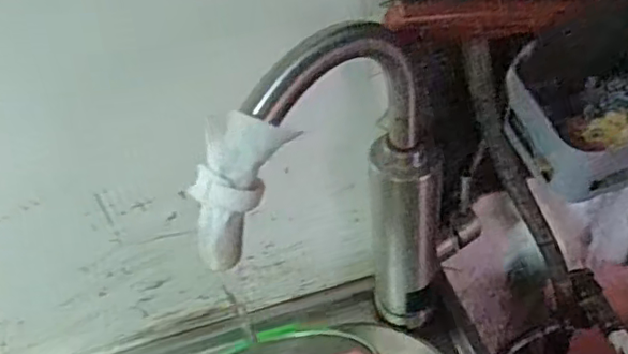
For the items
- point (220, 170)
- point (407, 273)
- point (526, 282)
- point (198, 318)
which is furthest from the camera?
point (526, 282)

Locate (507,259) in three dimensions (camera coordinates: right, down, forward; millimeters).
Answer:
(206, 88, 706)

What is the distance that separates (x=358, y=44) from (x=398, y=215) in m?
0.185

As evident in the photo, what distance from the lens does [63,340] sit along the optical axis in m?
0.581

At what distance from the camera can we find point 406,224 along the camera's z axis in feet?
1.736

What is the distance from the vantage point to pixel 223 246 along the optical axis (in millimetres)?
348

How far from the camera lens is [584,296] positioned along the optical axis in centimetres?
70.7

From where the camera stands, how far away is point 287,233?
58.6 cm

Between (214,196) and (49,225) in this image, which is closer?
(214,196)

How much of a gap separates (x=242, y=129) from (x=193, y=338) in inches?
14.27

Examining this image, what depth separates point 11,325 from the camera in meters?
0.550

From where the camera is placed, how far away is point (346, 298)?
64.0 cm

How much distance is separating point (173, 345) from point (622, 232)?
503 millimetres

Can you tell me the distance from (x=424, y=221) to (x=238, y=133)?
0.240 metres

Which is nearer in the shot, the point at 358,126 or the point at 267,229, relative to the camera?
the point at 358,126

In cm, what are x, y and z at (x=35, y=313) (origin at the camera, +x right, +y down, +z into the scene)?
(-23.2, 11.4, 55.1)

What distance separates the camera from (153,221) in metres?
0.509

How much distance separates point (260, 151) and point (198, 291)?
29.6cm

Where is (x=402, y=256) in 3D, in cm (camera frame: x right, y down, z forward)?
(7.4, 6.7, 55.5)

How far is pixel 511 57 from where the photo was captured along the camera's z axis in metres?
0.499

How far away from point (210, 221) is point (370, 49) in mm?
135

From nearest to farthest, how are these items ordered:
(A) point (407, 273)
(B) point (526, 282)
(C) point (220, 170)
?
(C) point (220, 170) → (A) point (407, 273) → (B) point (526, 282)

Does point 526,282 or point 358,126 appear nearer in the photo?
point 358,126
